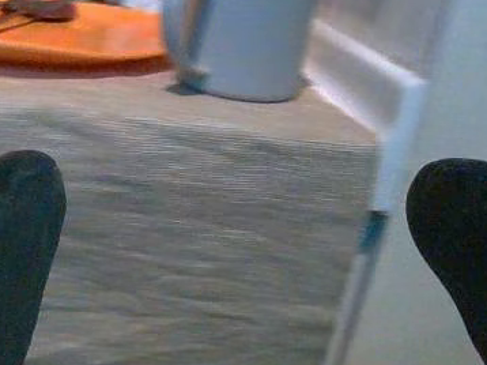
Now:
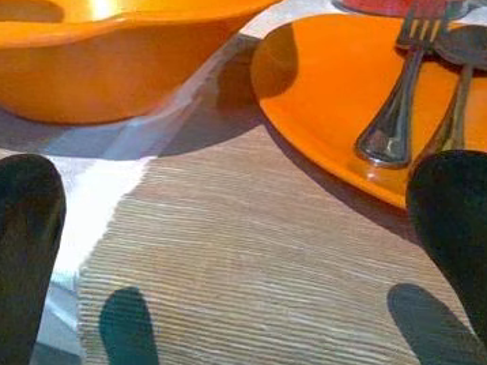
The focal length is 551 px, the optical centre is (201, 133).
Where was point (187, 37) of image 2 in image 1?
out of view
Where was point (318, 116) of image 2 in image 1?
out of view
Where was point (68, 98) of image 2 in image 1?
out of view
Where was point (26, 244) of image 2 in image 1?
on the gripper
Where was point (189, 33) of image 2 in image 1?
out of view
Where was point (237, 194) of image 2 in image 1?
out of view
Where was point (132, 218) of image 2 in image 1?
out of view
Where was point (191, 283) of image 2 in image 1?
out of view
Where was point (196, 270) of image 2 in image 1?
out of view
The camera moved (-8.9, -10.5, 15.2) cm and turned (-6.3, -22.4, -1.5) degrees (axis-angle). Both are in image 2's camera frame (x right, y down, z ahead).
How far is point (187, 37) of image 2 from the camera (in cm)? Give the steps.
In image 1: out of view, so can't triangulate
Depth ≈ 17.8 cm
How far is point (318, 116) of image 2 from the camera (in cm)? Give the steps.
In image 1: out of view, so can't triangulate
Depth ≈ 22.4 cm
